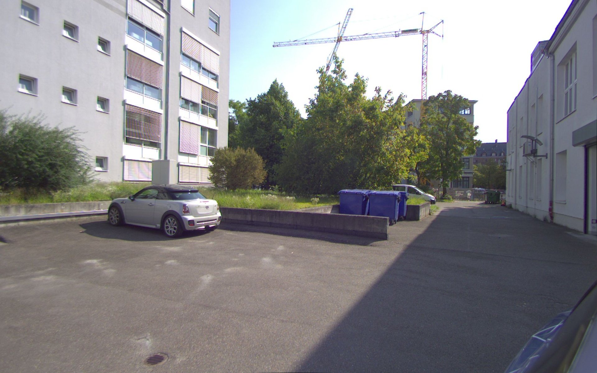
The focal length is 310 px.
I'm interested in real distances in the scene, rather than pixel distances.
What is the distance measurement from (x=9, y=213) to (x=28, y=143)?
6.67ft

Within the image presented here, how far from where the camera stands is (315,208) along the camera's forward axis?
11.4 meters

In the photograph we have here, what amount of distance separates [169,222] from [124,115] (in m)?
16.7

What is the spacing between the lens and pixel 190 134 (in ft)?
74.5

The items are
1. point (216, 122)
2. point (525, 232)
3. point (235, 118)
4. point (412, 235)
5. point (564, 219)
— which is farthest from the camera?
point (235, 118)

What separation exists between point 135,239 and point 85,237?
1.34m

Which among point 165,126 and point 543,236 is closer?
point 543,236

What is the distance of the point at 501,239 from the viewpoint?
9431 mm

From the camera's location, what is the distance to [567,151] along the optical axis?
14.8 metres

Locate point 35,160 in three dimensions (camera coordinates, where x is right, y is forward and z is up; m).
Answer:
(-7.66, 9.13, 0.63)

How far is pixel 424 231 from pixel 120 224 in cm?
987

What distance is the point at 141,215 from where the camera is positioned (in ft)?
29.4

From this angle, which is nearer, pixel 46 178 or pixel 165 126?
pixel 46 178

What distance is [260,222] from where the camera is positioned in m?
10.0

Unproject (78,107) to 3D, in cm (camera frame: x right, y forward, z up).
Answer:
(-1072, 1535, 363)

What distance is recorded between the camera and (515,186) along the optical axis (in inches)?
1043

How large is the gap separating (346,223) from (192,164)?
17.0m

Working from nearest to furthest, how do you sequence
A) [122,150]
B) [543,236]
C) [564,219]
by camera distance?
[543,236], [564,219], [122,150]

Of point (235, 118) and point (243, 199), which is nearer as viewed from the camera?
point (243, 199)

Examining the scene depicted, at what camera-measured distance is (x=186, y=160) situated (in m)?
22.6

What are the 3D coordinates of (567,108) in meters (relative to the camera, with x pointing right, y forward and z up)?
(13.14, 14.84, 3.47)

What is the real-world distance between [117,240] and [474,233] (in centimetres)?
1098

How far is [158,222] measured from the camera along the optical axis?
343 inches
